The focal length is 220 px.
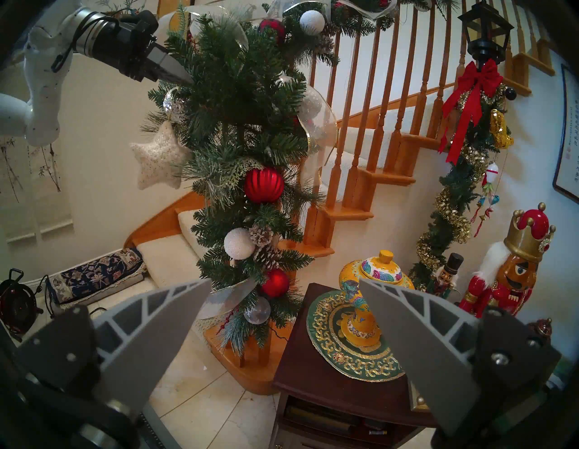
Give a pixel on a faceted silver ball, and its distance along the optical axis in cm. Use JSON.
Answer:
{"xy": [173, 104], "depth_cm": 40.5}

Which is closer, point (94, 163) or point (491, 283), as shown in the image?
point (491, 283)

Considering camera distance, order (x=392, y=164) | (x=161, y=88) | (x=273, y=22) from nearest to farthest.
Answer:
(x=161, y=88), (x=273, y=22), (x=392, y=164)

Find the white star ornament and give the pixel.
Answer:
(157,160)

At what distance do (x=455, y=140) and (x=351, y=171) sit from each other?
0.449 meters

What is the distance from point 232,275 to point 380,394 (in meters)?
0.392

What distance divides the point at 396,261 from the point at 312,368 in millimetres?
901

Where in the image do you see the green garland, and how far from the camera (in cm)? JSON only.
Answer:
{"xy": [245, 131], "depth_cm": 41.6}

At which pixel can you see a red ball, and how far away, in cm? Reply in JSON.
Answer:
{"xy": [264, 185], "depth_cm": 39.5}

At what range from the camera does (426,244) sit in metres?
0.976

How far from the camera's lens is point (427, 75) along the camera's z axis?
0.857 m

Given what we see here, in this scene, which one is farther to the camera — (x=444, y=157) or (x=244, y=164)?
(x=444, y=157)

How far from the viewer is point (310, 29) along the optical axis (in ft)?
1.738

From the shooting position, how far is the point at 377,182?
3.236ft

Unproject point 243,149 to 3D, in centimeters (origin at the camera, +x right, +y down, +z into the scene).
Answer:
(-7.7, -13.3, 39.7)

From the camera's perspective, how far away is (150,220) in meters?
1.648

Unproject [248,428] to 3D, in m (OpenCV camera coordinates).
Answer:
(-0.153, 0.848, 0.770)

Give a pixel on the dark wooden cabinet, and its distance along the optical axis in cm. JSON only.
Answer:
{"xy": [313, 372], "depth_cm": 38.9}

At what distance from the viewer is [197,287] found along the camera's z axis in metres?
0.095

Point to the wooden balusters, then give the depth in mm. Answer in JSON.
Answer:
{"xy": [365, 90], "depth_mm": 894}

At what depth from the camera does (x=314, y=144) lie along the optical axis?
37.4 centimetres

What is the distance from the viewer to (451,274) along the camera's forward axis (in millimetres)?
442

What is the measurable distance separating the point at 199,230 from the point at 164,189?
140.4cm
